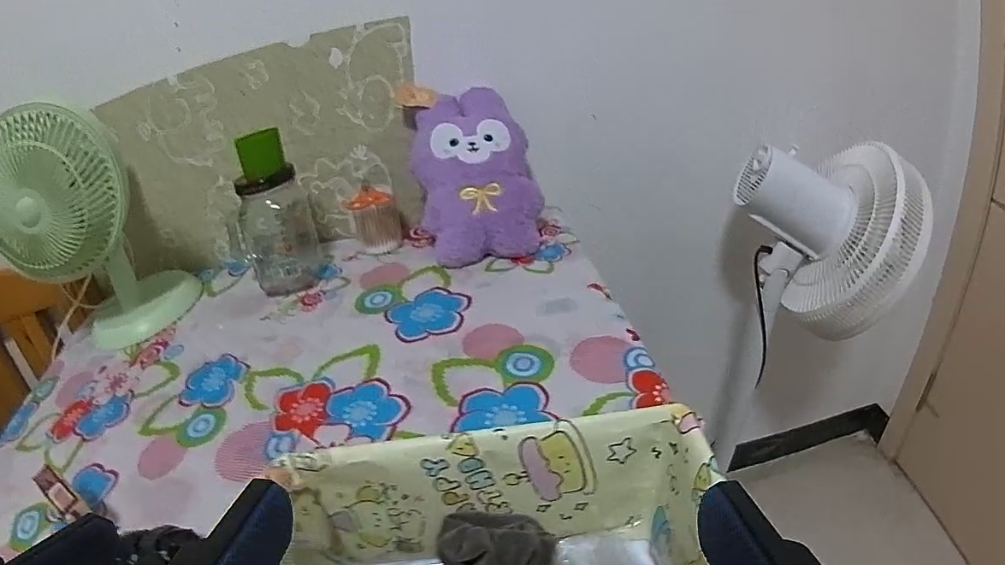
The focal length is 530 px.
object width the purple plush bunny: 4.7 inches.
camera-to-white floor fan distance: 21.7 inches.
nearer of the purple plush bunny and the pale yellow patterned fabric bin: The pale yellow patterned fabric bin.
